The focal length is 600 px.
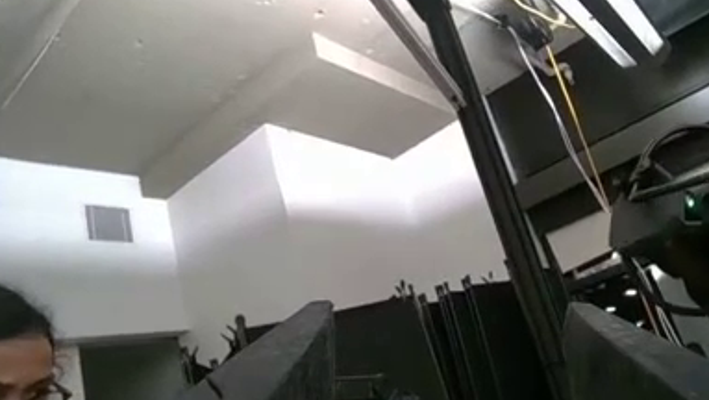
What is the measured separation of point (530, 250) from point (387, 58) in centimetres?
290.2

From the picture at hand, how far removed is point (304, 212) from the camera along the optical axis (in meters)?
3.47

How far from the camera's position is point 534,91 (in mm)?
3870

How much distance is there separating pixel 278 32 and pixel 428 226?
1.46 m

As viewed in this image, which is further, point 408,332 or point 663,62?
point 663,62

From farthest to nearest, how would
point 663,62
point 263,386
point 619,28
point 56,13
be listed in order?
point 663,62 > point 56,13 > point 619,28 > point 263,386

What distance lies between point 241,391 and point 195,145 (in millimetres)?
3836

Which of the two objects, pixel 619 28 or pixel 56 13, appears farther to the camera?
pixel 56 13

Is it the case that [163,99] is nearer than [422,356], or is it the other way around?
[422,356]

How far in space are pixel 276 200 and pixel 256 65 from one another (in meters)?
0.75

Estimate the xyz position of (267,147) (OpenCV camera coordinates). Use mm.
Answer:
(-500, -307, 3590)

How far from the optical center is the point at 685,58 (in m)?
3.28

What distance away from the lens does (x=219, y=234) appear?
3742 millimetres

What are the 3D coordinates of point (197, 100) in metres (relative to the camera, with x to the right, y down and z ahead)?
(-0.875, -0.554, 3.475)

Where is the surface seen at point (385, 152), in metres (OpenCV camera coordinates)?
(0.229, -0.327, 4.218)

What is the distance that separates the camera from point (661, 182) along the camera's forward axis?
1.392 feet

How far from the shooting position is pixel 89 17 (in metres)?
2.74

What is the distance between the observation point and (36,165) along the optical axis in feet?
11.85

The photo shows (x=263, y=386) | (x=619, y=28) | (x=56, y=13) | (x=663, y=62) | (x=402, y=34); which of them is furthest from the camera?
(x=663, y=62)

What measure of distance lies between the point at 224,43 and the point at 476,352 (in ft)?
6.42

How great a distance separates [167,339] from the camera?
148.28 inches

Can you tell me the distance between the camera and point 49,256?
3397mm

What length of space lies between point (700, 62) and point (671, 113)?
0.32 m
